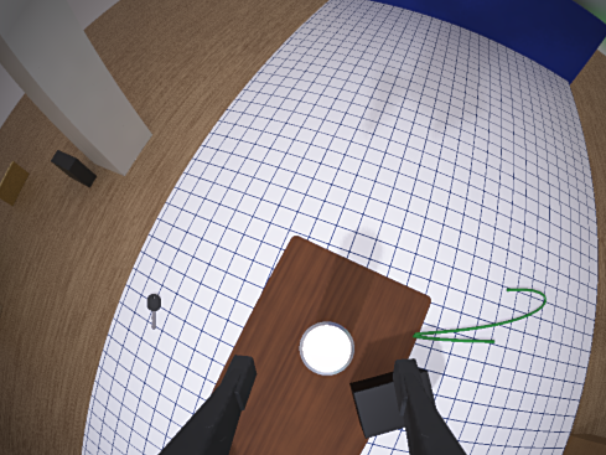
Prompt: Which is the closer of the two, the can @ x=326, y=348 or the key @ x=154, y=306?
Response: can

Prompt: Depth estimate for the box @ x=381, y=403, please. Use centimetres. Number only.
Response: 27.9

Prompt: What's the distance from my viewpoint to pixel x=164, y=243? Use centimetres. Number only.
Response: 45.3

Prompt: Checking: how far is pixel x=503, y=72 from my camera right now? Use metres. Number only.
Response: 0.568

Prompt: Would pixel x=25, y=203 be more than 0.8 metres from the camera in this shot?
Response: Yes

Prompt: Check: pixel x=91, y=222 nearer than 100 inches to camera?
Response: Yes

